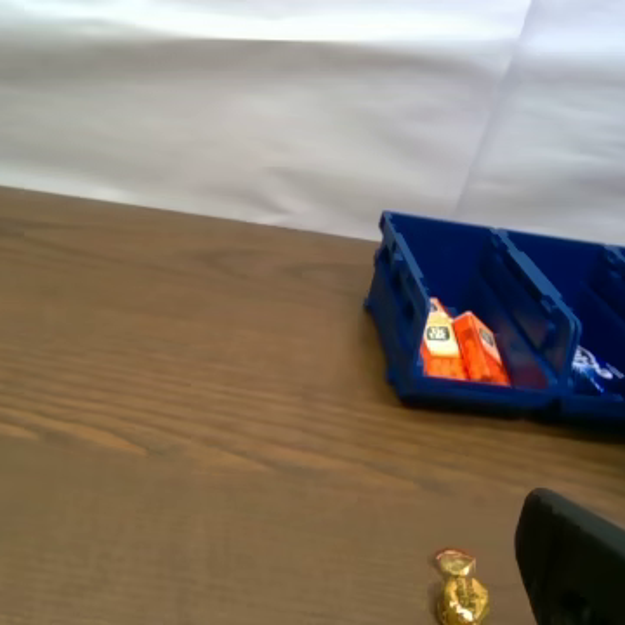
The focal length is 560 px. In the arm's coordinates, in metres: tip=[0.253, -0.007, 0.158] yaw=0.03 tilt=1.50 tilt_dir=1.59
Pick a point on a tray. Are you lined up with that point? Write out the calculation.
Tray: at (507, 398)
Where the gripper would land if it went straight down: below the picture
Gap right in the picture ≈ 0.184 m
Gap up in the picture ≈ 0.231 m
Picture right, in the arm's axes = (cos(yaw), sin(yaw)) = (cos(0.03), sin(0.03)) = (1.000, 0.030)
Picture up, in the arm's axes = (-sin(yaw), cos(yaw)) = (-0.030, 1.000)
Move = gap right * picture right + gap up * picture up = 0.184 * (1.000, 0.030) + 0.231 * (-0.030, 1.000) = (0.177, 0.237) m
Goal = tip + move = (0.253, -0.007) + (0.177, 0.237) = (0.430, 0.230) m
Length of the move = sqrt(0.177^2 + 0.237^2) = 0.296 m
Lined up (within 0.02 m)? 0.296 >= 0.02, so no
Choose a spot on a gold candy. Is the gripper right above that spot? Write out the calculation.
Gold candy: at (457, 587)
Where the gripper would land if it went straight down: below the picture
Gap right in the picture ≈ 0.119 m
Gap up in the picture ≈ 0.098 m
Picture right, in the arm's axes = (cos(yaw), sin(yaw)) = (cos(0.03), sin(0.03)) = (1.000, 0.030)
Picture up, in the arm's axes = (-sin(yaw), cos(yaw)) = (-0.030, 1.000)
Move = gap right * picture right + gap up * picture up = 0.119 * (1.000, 0.030) + 0.098 * (-0.030, 1.000) = (0.116, 0.102) m
Goal = tip + move = (0.253, -0.007) + (0.116, 0.102) = (0.369, 0.095) m
Length of the move = sqrt(0.116^2 + 0.102^2) = 0.154 m
Lined up (within 0.02 m)? 0.154 >= 0.02, so no
